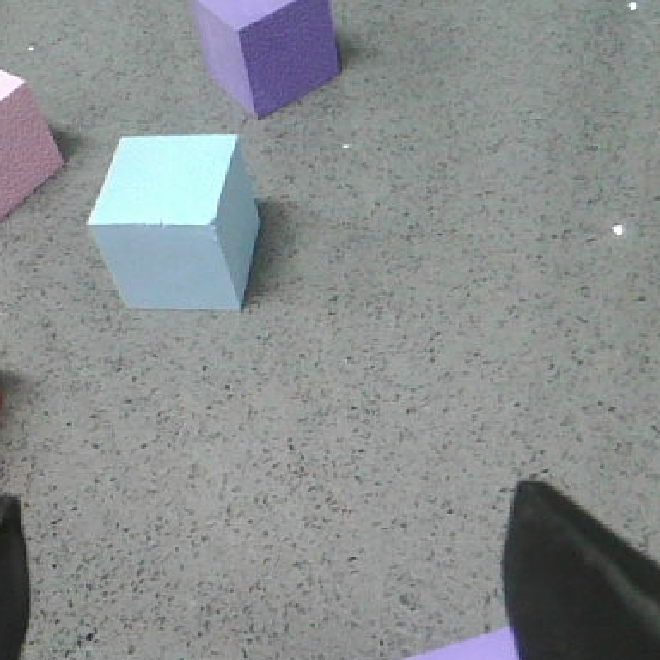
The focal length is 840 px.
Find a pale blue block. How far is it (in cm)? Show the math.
Position in the image: (174, 220)
Edge pixels: (174, 136), (174, 308)
Size in pixels = 308 − 136 = 172 px
Physical size ≈ 8.2 cm
Depth = focal length × physical size / size in pixels = 840 × 8.2 / 172 = 40.0 cm
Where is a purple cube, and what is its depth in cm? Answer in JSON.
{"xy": [262, 12], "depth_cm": 45.7}
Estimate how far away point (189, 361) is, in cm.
39.5
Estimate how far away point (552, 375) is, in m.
0.358
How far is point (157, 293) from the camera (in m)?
0.408
